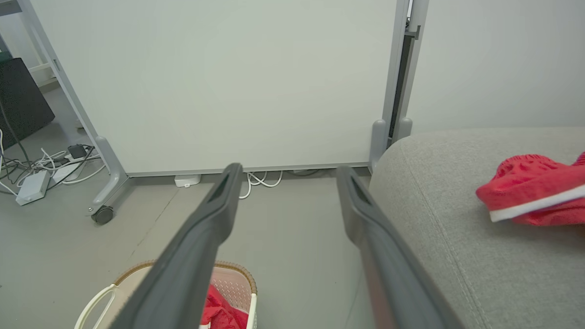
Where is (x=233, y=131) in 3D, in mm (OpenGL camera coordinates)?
(-197, 109, -785)

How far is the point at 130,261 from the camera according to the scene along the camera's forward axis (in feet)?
2.206

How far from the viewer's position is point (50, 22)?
23.60 inches

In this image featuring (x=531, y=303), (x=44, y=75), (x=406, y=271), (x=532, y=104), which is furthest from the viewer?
(x=44, y=75)

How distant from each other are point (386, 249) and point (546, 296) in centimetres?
25.1

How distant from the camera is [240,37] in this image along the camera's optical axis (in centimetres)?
61.8

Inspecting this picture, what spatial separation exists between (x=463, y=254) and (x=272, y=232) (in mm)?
543

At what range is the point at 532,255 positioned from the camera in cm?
22.3

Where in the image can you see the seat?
(449, 200)

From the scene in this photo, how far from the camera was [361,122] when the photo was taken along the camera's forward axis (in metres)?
0.753

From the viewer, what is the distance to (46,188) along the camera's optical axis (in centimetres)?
98.1

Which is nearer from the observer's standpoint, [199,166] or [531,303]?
[531,303]

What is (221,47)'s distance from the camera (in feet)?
2.082

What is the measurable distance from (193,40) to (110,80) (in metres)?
0.303

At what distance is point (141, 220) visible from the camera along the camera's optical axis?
2.632 ft

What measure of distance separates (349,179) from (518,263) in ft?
0.827

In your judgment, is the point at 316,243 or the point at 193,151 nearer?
the point at 316,243

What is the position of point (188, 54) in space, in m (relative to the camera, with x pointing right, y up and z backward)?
(-0.290, 0.305, -0.648)
